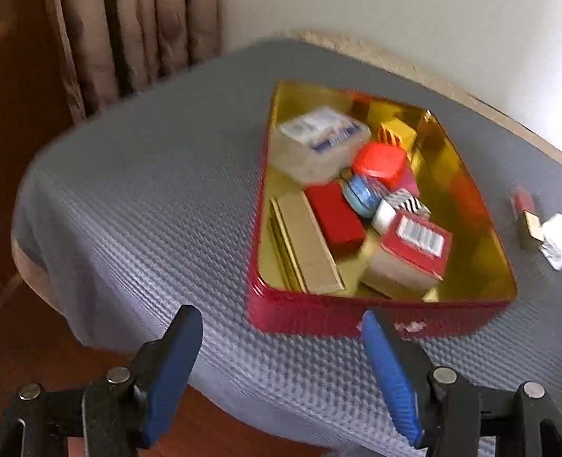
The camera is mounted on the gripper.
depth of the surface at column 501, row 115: 0.490m
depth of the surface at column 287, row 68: 0.479m
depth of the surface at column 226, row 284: 0.236m
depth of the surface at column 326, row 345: 0.215m
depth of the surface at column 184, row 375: 0.089m
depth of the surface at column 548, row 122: 0.452m
